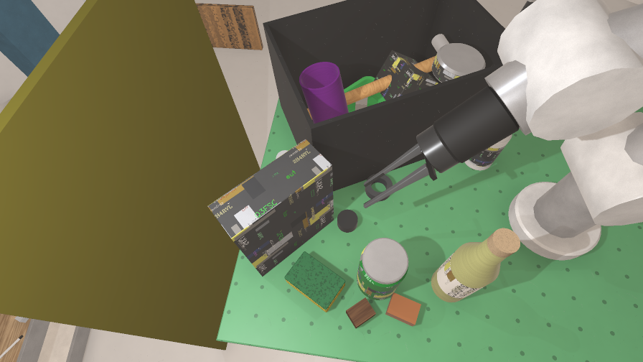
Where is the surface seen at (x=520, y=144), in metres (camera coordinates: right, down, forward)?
(0.426, -0.077, 0.721)

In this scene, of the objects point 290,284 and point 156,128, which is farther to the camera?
point 156,128

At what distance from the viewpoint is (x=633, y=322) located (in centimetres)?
54.6

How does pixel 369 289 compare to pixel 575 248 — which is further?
pixel 575 248

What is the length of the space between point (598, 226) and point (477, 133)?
38.4cm

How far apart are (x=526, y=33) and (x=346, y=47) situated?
410mm

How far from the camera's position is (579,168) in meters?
0.473

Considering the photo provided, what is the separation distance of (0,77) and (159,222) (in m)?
2.074

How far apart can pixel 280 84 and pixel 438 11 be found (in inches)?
14.85

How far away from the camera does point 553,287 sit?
1.894 ft

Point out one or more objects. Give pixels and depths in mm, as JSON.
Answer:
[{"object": "bottle", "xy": [473, 266], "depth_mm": 438}, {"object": "sponge", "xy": [315, 281], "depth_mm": 566}, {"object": "box", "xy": [278, 206], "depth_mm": 456}, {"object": "can", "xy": [456, 62], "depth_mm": 579}]

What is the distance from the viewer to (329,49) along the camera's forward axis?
705 mm

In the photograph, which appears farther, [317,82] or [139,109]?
[139,109]

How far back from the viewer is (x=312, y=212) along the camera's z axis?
55.4cm

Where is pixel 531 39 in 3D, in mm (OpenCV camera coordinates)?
(223, -150, 358)

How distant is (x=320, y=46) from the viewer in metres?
0.691

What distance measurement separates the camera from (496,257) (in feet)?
1.308

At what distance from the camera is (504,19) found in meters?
2.277
